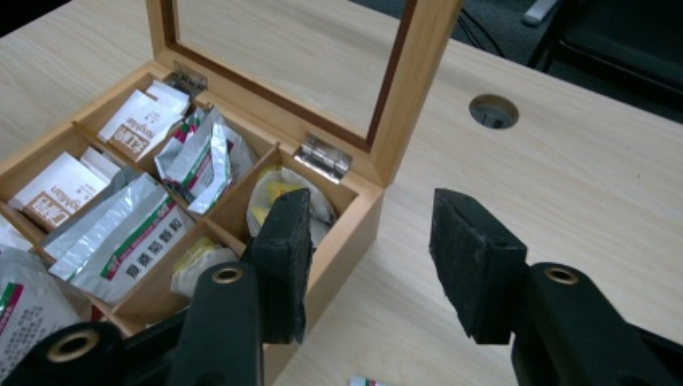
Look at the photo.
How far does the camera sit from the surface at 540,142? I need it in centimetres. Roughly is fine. Maybe 34 centimetres.
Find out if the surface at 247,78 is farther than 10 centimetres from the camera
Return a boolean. true
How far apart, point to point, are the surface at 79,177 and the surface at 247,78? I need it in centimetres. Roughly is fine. approx 14 centimetres
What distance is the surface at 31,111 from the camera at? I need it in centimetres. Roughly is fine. I'd estimate 36 centimetres.
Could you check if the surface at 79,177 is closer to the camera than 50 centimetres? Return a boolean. true
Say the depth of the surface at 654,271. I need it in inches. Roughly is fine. The surface at 654,271 sits about 11 inches away.
